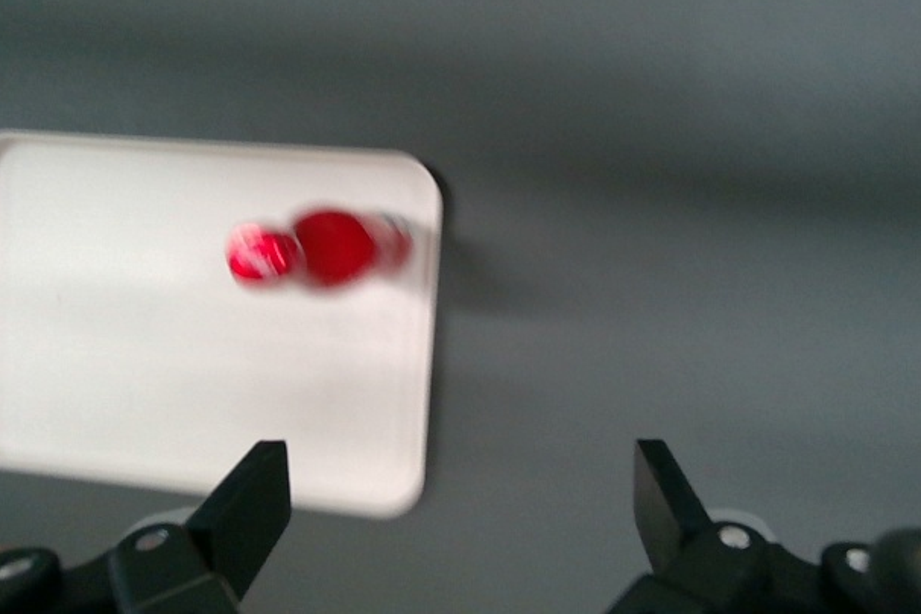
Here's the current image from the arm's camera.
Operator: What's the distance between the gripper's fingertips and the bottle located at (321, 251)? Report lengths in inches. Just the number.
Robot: 7.2
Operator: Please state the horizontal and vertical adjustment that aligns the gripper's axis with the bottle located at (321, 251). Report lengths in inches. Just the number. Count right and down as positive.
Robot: [-3.2, -1.3]
